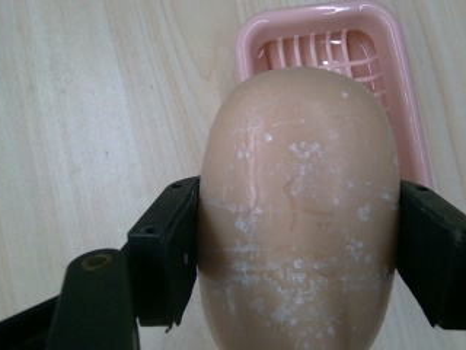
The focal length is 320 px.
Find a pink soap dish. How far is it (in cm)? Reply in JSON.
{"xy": [340, 37], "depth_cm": 16.4}
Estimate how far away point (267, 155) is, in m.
0.070
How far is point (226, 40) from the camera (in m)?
0.188
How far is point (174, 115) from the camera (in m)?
0.183
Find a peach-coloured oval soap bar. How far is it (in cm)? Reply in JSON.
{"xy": [299, 191], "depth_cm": 6.8}
